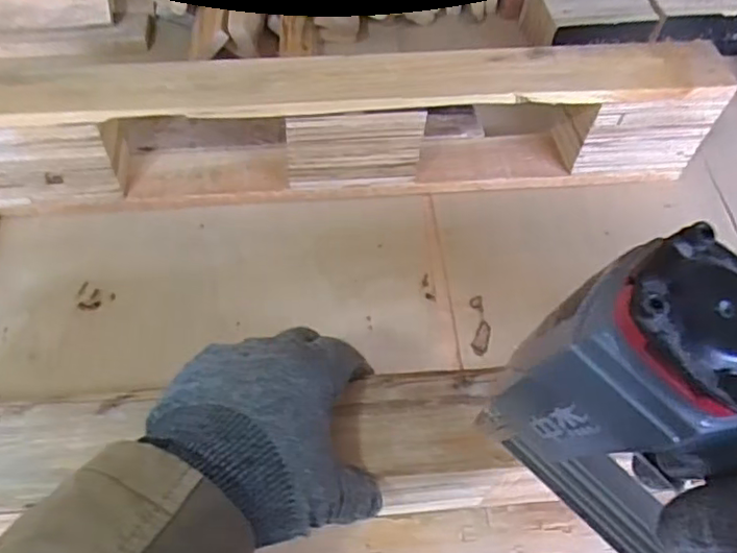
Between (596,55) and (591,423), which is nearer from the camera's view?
(591,423)

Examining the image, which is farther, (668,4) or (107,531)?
(668,4)

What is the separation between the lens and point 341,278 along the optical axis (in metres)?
0.55

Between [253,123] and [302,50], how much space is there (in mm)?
103

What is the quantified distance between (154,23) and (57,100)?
0.28 metres

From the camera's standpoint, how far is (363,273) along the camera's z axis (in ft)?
1.81

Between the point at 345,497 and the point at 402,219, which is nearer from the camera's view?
the point at 345,497

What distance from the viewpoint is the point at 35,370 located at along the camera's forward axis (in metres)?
0.48

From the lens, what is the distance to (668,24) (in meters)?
0.71

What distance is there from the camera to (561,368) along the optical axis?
0.22 meters

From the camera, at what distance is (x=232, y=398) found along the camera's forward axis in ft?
0.96

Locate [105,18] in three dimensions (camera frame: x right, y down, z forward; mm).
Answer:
(-282, -276, 670)

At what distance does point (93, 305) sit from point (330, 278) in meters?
0.20

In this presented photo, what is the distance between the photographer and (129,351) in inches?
19.77

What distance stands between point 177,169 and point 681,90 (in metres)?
0.45

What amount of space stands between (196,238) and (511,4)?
1.552 ft

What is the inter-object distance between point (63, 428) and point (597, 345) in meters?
0.28

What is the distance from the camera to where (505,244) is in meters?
0.59

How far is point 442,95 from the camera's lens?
1.697 ft

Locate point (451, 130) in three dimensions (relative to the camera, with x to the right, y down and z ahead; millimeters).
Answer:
(82, -144, 627)

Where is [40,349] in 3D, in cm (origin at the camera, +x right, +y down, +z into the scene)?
(-26.1, 5.8, 49.5)

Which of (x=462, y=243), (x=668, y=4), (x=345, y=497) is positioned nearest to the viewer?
(x=345, y=497)

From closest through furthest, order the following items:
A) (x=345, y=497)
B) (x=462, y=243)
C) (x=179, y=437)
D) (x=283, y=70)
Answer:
(x=179, y=437)
(x=345, y=497)
(x=283, y=70)
(x=462, y=243)
